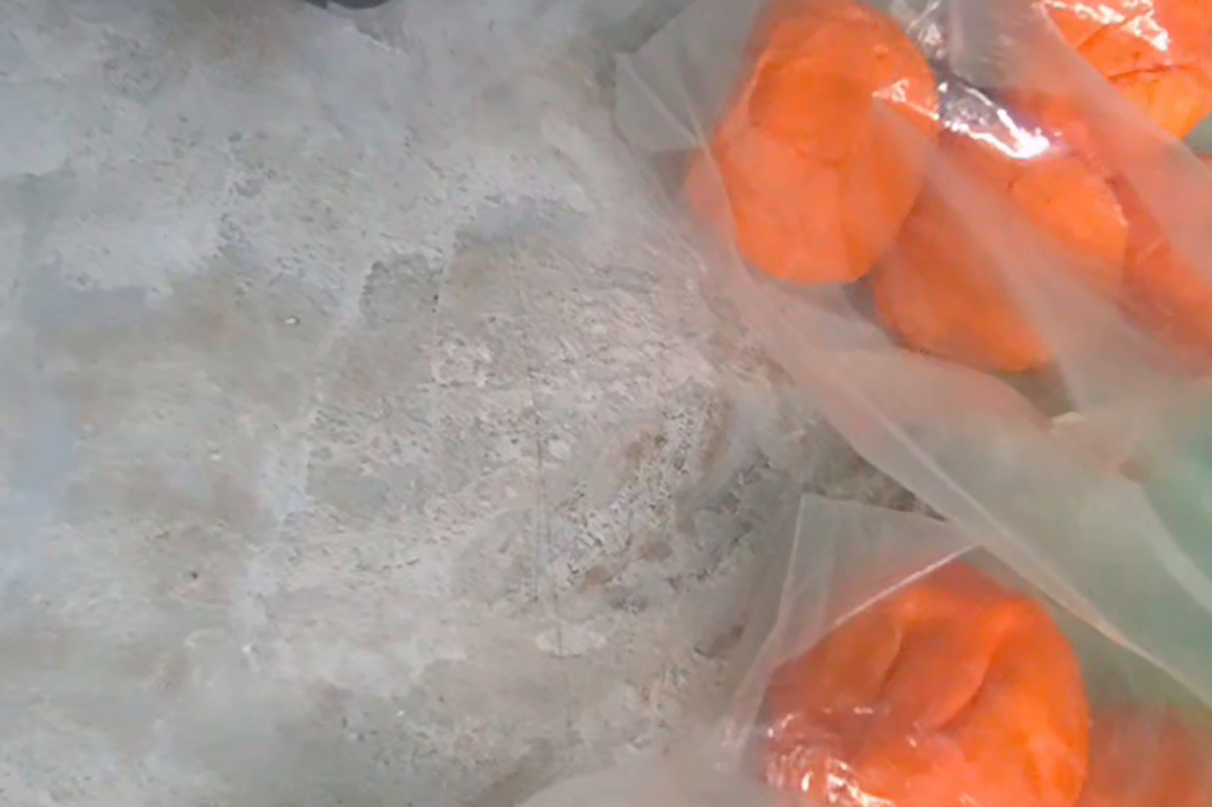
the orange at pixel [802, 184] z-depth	9.7 in
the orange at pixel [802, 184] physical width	1.9 in
